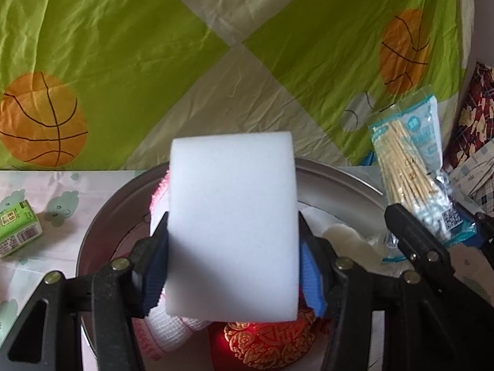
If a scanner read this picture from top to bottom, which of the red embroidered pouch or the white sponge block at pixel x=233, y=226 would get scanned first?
the white sponge block
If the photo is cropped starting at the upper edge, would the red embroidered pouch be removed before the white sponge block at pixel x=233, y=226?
no
